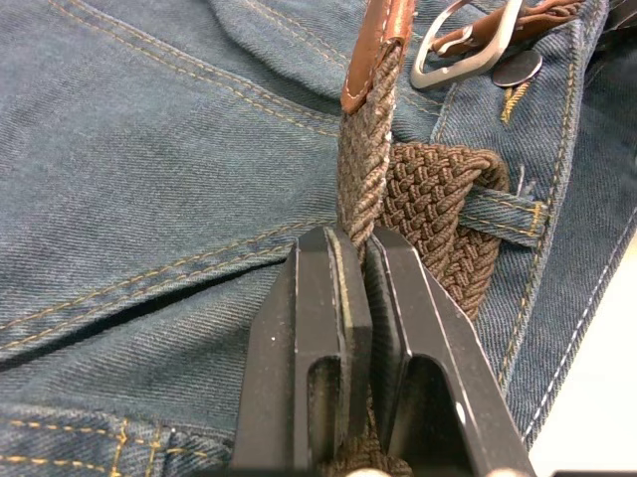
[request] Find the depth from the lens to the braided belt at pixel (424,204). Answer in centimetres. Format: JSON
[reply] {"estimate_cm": 10.1}
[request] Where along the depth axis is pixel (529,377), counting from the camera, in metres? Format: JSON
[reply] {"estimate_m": 0.101}
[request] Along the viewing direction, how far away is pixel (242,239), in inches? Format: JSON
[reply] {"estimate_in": 4.5}
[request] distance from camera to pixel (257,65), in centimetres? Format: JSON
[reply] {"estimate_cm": 15.5}
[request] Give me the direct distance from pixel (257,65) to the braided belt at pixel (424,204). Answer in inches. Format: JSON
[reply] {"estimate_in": 3.7}
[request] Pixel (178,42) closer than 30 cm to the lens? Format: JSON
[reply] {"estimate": true}
